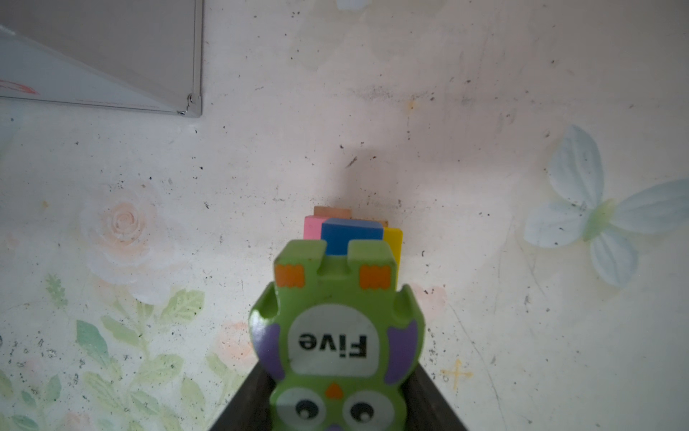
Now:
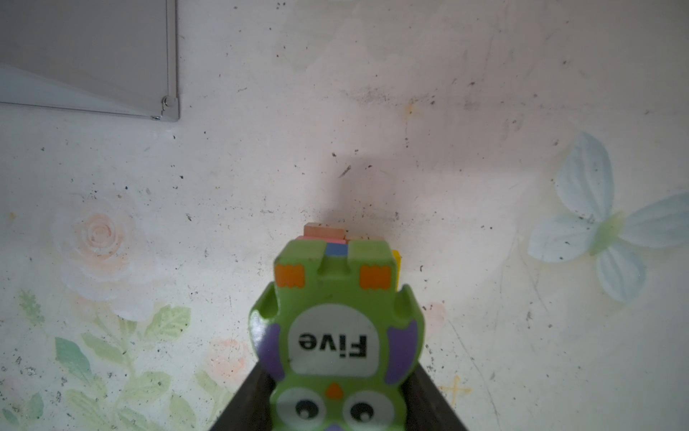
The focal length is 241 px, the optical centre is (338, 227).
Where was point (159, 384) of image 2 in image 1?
[172, 366]
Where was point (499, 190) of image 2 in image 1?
[495, 179]
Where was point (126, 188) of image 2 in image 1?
[150, 178]
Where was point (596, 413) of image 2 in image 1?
[597, 399]
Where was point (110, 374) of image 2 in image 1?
[126, 356]
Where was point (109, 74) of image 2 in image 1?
[146, 70]
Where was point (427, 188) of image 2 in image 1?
[428, 177]
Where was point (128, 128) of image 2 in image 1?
[155, 123]
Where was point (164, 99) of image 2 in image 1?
[189, 96]
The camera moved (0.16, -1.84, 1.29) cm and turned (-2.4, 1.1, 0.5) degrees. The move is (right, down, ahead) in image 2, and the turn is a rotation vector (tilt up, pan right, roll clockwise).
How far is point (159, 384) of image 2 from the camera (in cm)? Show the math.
Match in image 1: (172, 366)
Lens distortion: small, but non-square pixels can throw off triangulation
Estimated depth ≈ 23.1 cm
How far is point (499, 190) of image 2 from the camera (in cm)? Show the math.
Match in image 1: (495, 179)
Lens distortion: small
Without the rotation = (495, 179) rotated by (2.4, -1.1, -0.5) degrees = (489, 168)
Shift in y = 168 - 190 = -22 px
Pixels from centre = 168 - 227 = -59 px
Depth = (focal length * move down - pixels from centre * move ahead) / shift = (241 * (-1.84) - (-59) * 1.29) / (-22) = (-443.44 - (-76.11)) / (-22) = -367.33 / (-22) = 16.7 cm
